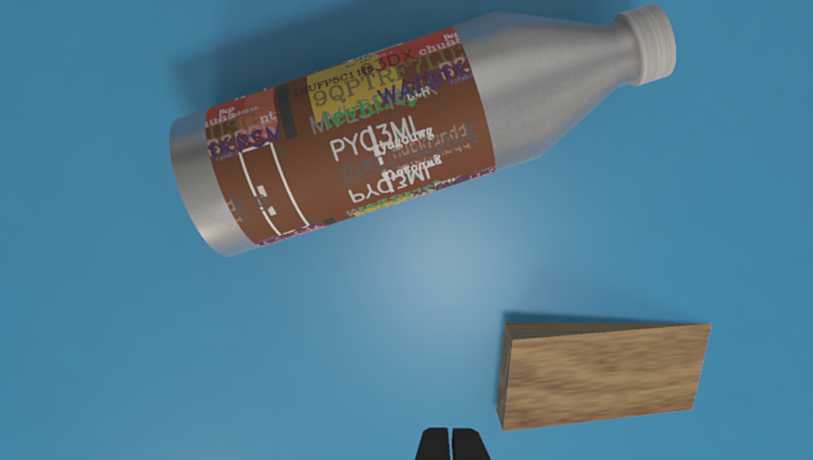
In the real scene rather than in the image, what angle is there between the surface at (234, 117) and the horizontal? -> 57 degrees.
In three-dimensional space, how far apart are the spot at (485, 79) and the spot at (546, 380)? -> 17.3 centimetres.
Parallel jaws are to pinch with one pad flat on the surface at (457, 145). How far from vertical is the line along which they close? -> 16 degrees.
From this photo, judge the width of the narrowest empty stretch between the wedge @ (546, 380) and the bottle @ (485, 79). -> 9.3 centimetres.
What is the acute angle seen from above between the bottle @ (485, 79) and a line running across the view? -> 18 degrees.
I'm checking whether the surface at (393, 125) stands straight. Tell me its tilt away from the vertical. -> 79 degrees.
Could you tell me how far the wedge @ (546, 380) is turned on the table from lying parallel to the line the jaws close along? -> 1 degree.
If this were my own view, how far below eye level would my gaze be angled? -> 70 degrees.
